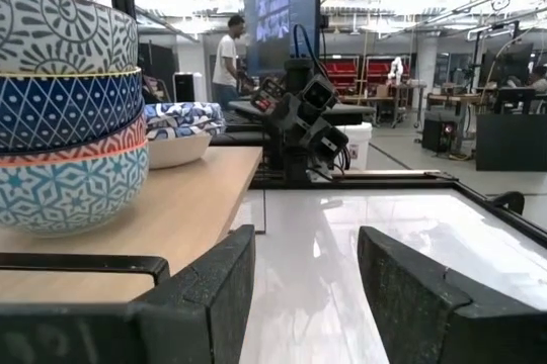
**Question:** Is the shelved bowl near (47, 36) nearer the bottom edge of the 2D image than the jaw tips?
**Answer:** no

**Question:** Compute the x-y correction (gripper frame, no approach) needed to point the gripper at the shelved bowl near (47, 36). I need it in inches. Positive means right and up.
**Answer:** [-5, 3]

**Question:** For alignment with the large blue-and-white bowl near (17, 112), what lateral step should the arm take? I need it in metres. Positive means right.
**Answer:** -0.13

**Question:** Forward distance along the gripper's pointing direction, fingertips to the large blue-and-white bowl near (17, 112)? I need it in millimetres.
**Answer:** 63

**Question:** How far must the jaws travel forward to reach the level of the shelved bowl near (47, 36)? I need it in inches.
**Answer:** 3

